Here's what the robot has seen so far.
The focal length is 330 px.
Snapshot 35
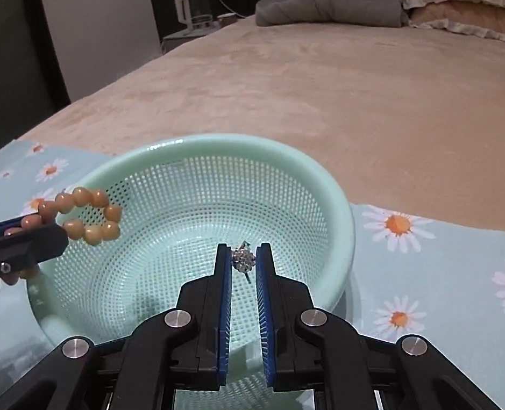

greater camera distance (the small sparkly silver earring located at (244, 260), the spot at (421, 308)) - the spot at (421, 308)
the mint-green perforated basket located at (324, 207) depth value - 207 mm
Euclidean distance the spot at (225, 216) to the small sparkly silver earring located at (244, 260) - 172 mm
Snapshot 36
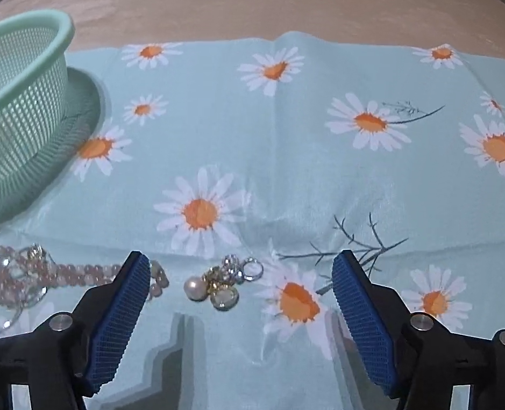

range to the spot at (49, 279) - 164 mm
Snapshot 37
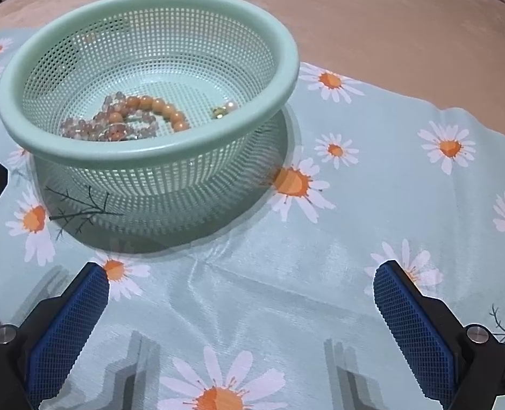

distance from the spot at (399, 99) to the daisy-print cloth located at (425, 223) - 143 mm
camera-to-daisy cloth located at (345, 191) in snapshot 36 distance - 188 mm
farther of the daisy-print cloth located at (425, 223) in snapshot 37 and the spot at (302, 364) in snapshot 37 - the daisy-print cloth located at (425, 223) in snapshot 37
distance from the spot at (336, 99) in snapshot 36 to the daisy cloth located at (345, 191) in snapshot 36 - 82 mm
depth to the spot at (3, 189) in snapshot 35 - 421 mm
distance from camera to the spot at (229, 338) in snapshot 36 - 149 mm
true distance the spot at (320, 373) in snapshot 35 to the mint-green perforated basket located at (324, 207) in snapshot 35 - 148 mm
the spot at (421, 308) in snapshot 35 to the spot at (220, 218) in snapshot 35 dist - 190 mm
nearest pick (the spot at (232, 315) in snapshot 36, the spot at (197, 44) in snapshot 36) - the spot at (232, 315) in snapshot 36
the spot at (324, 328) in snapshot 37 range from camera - 178 mm
